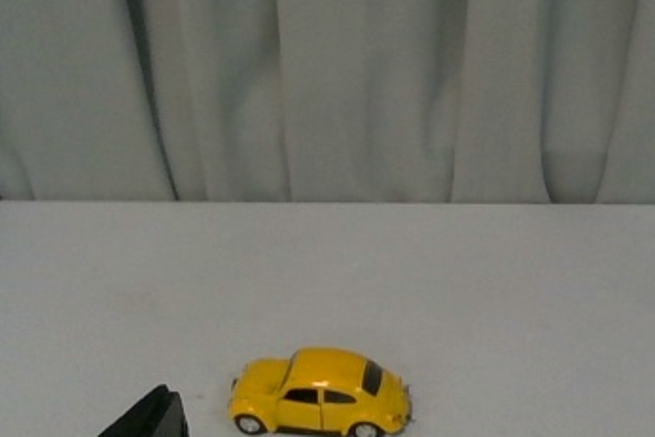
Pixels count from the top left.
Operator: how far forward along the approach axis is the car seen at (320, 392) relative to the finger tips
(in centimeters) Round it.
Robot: Roughly 24cm
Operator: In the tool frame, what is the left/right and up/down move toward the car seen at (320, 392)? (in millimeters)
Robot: 49mm to the left; 218mm down
